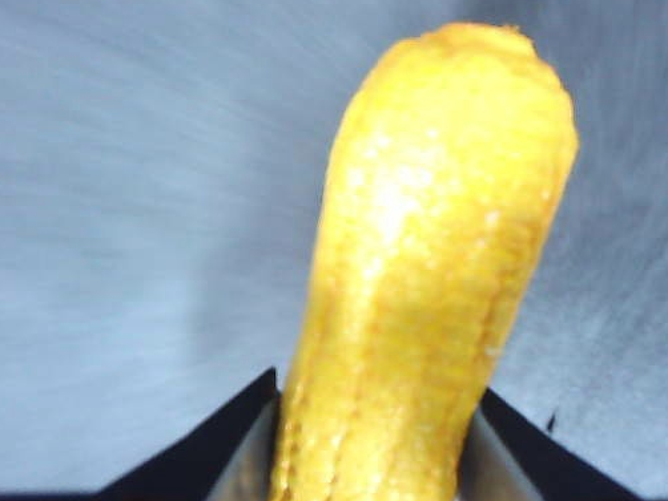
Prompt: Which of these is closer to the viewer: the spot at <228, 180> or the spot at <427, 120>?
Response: the spot at <427, 120>

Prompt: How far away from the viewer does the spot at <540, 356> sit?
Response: 16.5 centimeters

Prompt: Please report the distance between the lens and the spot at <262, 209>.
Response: 16.2 centimeters

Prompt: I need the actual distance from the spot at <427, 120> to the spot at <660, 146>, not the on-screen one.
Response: 9.7 centimeters

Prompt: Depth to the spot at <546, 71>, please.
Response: 9.5 centimeters

